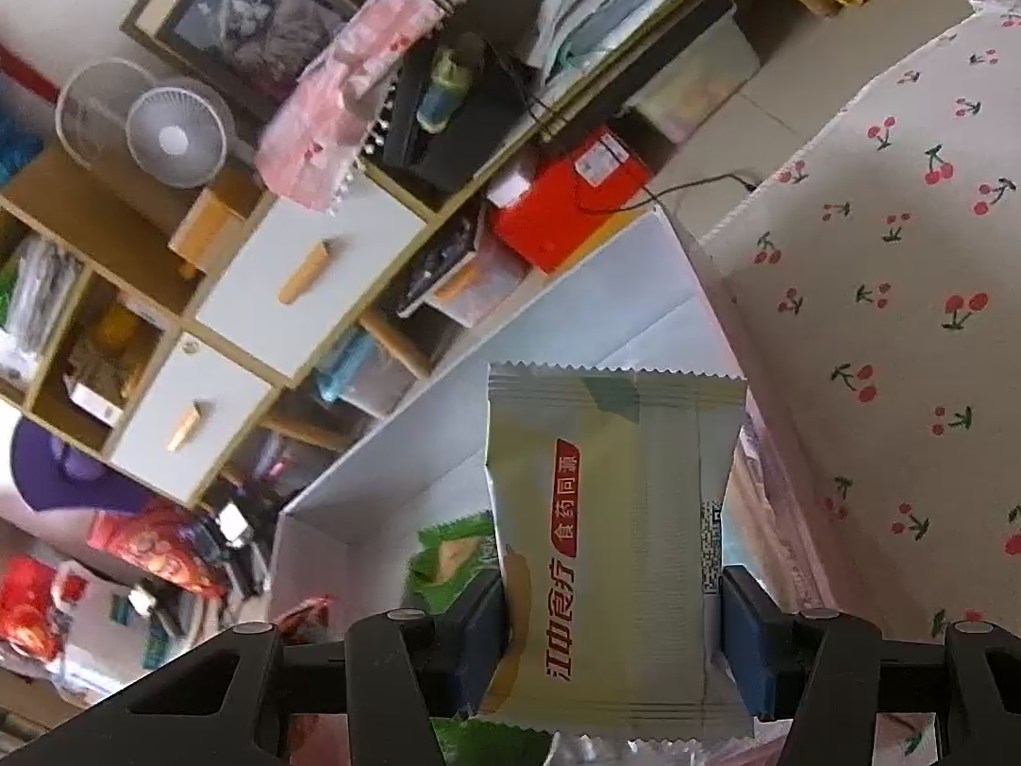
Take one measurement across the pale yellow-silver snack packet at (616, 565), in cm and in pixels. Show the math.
Actual size: about 6.6 cm
Opposite edges: (615, 738), (619, 370)
Apparent size = sqrt((619 - 615)^2 + (738 - 370)^2) = 368 px
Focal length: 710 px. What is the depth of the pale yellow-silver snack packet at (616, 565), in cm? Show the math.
Depth = focal length * actual size / apparent size = 710 * 6.6 / 368 = 12.7 cm
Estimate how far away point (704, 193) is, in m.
0.905
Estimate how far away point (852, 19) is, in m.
0.880
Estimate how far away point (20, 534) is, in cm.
145.5
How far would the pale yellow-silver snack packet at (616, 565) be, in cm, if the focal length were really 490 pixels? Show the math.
Depth = focal length * actual size / apparent size = 490 * 6.6 / 368 = 8.8 cm
